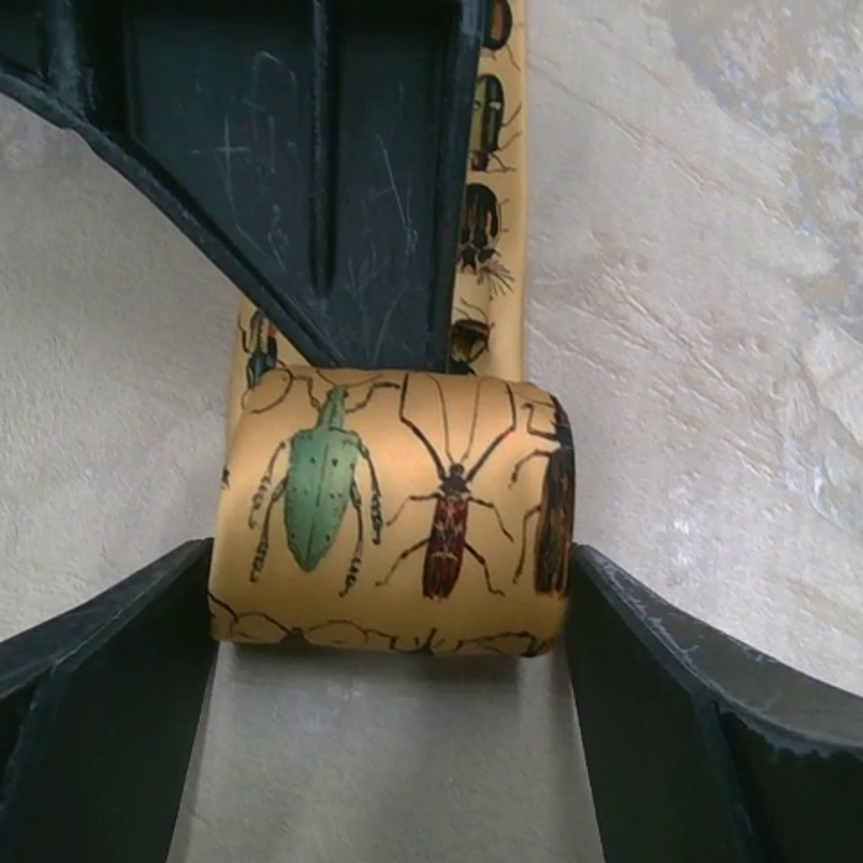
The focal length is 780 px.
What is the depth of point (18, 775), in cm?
7.4
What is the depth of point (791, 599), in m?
0.161
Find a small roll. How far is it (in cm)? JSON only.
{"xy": [398, 477], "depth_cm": 11.5}
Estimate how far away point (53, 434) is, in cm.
16.2
